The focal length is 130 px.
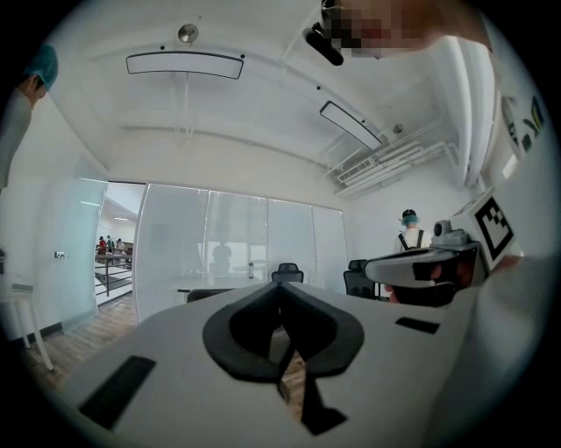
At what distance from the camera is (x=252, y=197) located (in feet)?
8.34

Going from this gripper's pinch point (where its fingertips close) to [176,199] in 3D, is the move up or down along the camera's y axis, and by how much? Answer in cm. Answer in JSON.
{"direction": "up", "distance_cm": 43.4}

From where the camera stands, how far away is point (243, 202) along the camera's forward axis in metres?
2.44

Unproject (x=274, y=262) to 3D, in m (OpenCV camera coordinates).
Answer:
(-0.112, 0.766, 2.461)

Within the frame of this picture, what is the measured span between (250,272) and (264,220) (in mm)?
1019

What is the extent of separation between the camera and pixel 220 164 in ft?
7.80

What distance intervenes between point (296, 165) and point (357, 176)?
61.25 inches

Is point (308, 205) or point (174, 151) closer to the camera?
point (174, 151)

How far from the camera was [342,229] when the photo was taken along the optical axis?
3.53m

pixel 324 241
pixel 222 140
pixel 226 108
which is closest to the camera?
pixel 226 108

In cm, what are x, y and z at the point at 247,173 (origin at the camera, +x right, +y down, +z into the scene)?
(-68.4, -101.1, 260.4)

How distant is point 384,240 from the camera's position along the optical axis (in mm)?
2702

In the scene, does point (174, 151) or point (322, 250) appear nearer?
point (174, 151)

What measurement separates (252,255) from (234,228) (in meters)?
0.56

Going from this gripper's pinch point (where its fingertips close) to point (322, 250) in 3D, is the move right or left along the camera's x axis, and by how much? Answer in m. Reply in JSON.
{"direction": "right", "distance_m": 0.986}

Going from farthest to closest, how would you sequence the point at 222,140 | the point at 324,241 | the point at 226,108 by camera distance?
1. the point at 324,241
2. the point at 222,140
3. the point at 226,108

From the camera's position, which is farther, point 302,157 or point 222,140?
point 302,157

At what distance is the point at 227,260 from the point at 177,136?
2.74 meters

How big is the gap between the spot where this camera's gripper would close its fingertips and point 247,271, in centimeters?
231.8

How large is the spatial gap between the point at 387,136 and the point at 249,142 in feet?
10.11

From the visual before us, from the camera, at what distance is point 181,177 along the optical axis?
2.00m

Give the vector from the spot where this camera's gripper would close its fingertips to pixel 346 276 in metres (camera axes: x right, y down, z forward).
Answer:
(1.119, 0.870, 1.917)

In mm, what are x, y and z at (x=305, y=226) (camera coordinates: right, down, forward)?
(566, 91, 2970)

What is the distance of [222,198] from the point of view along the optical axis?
227.4cm

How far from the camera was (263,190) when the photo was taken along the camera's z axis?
2685mm

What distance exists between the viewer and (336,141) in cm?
255.7

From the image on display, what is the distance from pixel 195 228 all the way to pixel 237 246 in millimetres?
783
